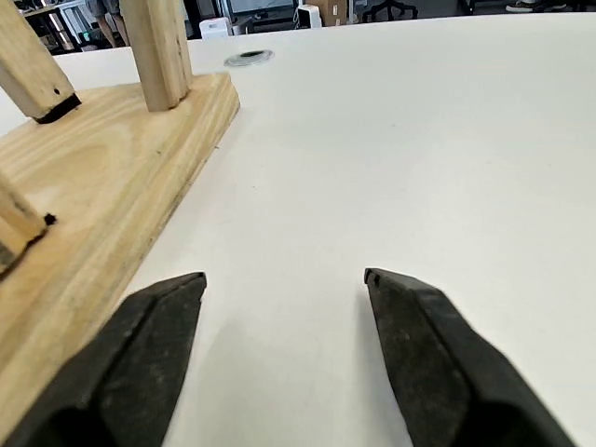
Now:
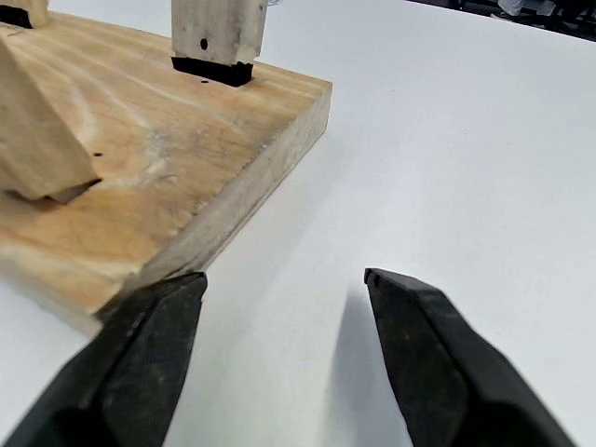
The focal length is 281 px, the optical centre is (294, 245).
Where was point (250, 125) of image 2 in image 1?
moved
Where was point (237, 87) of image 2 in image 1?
moved
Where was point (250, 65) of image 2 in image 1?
moved
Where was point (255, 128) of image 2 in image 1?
moved
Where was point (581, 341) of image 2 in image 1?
out of view
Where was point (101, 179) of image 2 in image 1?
moved
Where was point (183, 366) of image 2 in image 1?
on the gripper
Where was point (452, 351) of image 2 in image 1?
on the gripper
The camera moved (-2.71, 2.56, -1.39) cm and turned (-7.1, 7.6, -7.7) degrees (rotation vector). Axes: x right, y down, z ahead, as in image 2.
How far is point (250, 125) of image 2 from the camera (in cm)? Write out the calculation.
Same point in image 1: it moved, so can't triangulate
Depth ~ 13.1 cm
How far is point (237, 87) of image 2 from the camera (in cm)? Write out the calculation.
Same point in image 1: it moved, so can't triangulate
Depth ~ 15.8 cm
